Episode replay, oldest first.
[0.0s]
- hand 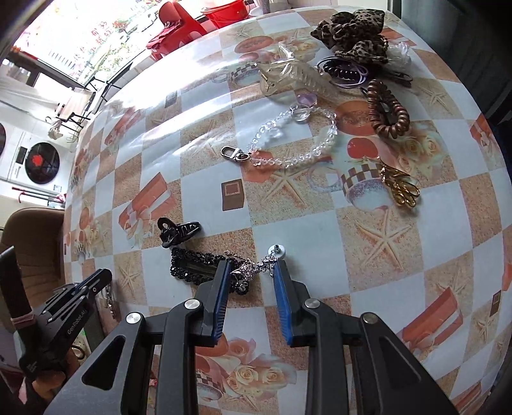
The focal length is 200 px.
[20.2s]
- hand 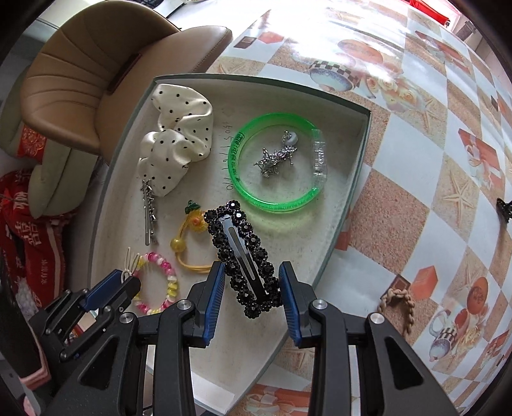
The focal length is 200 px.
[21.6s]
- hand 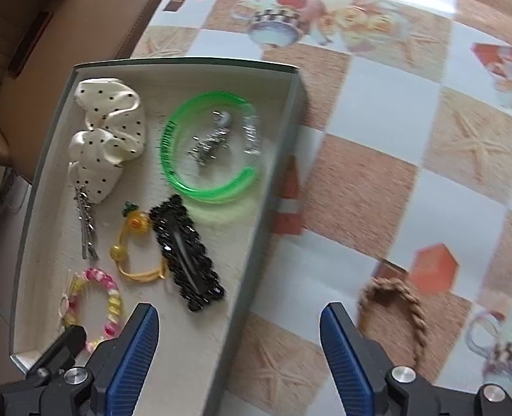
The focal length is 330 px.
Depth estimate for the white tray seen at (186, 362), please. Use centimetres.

21.8 cm.

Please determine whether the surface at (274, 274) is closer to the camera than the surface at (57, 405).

No.

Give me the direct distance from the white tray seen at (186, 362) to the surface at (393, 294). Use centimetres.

15.1 cm.

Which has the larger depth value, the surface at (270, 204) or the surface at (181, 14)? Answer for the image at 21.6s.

The surface at (181, 14).

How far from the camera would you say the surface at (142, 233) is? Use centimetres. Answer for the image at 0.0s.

19.9 cm.

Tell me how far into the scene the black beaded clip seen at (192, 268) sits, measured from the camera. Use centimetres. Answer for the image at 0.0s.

16.3 cm.

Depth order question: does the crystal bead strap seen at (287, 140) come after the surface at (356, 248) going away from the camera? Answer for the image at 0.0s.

Yes.

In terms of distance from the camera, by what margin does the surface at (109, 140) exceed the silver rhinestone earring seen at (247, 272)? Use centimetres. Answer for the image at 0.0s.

12.1 cm.

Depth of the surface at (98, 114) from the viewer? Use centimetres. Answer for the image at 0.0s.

31.6 cm.

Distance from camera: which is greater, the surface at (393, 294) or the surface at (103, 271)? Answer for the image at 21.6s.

The surface at (103, 271).

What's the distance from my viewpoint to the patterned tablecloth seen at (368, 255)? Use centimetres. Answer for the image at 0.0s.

12.5 cm.

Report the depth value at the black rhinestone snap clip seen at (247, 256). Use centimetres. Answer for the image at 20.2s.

12.6 cm.

